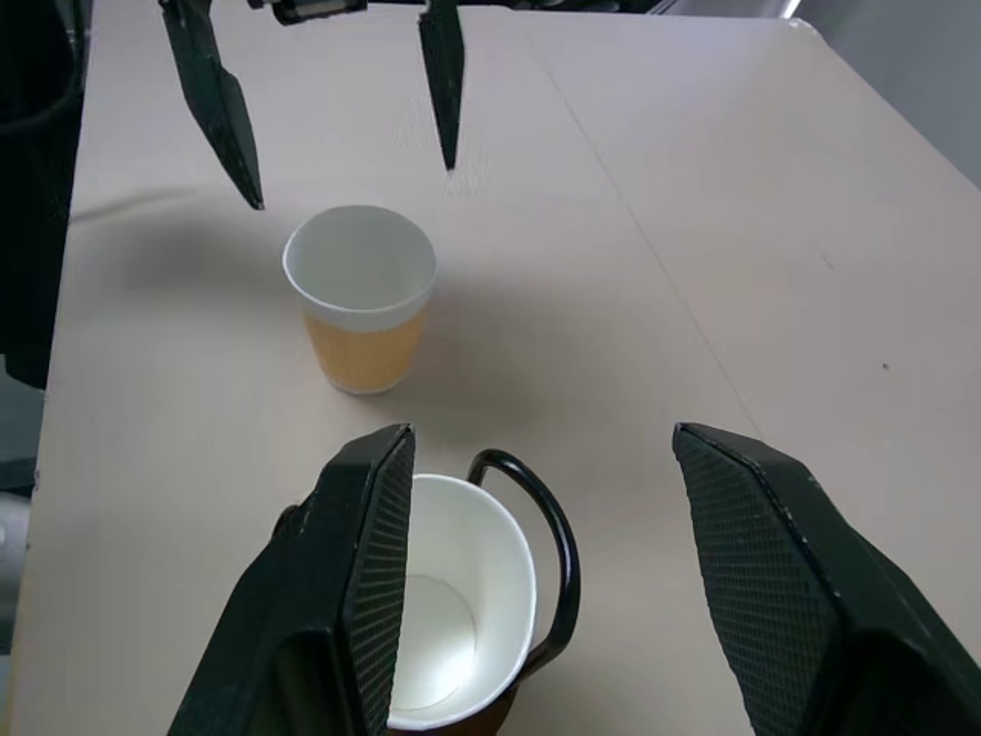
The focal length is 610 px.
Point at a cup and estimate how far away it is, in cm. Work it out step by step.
Location: (359, 264)
Endpoints: (339, 207), (403, 378)
Size in pixels = √((403 − 339)² + (378 − 207)²) = 183 px
Physical size ≈ 9.9 cm
Depth = focal length × physical size ÷ size in pixels = 610 × 9.9 ÷ 183 = 33.0 cm
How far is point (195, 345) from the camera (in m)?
0.352
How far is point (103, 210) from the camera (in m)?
0.400
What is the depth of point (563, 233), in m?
0.458
